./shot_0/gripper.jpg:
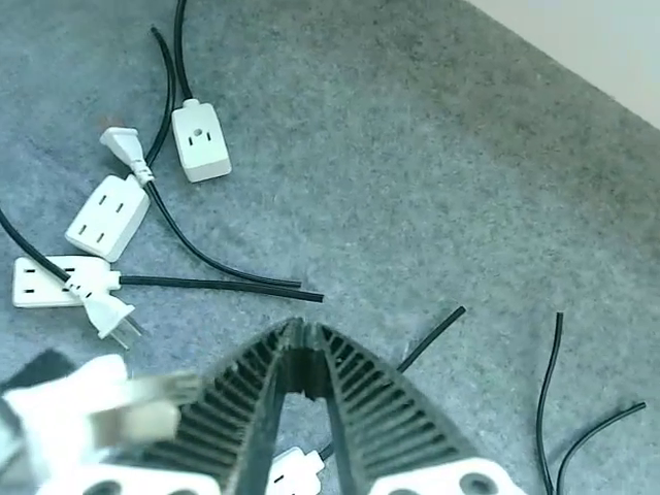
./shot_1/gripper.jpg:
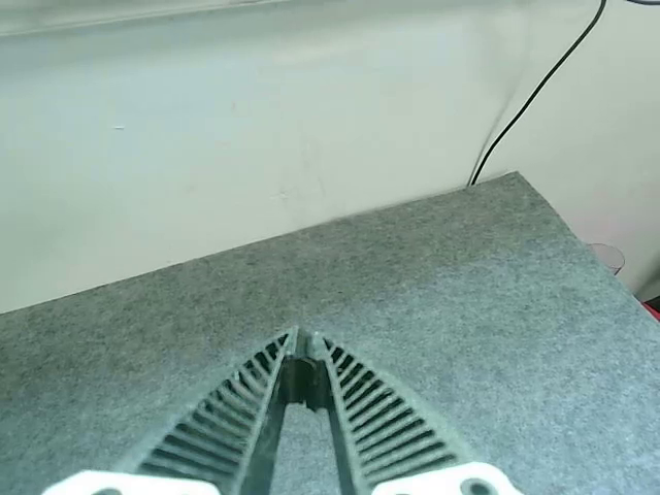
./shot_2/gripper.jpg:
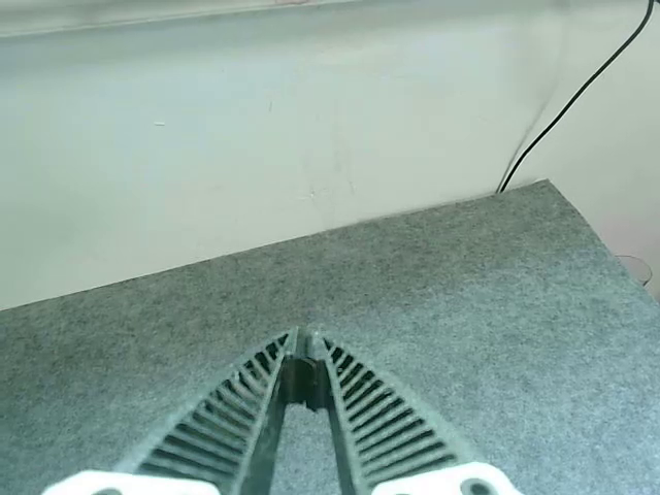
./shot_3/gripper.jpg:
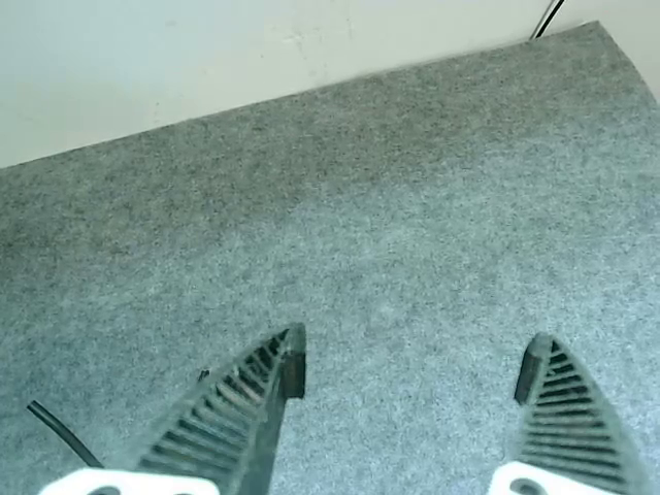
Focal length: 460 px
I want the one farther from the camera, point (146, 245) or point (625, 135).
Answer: point (625, 135)
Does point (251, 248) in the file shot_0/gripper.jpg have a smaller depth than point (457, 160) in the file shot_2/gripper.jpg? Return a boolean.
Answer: True
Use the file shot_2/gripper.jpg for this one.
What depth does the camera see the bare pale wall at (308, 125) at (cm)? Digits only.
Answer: 36.2
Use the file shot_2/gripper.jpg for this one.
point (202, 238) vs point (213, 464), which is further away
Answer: point (202, 238)
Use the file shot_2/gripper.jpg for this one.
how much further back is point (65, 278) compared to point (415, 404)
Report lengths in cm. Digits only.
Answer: 30.0
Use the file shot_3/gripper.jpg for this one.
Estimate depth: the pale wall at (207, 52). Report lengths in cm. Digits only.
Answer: 33.8
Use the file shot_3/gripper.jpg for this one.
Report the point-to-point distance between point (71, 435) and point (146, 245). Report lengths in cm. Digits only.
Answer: 12.8
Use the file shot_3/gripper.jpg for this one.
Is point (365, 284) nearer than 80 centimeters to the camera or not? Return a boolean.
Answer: True
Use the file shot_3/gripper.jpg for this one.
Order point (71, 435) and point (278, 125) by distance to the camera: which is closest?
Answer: point (71, 435)
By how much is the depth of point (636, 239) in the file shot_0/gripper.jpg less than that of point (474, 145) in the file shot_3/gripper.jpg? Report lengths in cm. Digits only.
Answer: 5.0
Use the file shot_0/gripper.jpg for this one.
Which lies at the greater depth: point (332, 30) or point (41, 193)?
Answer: point (332, 30)
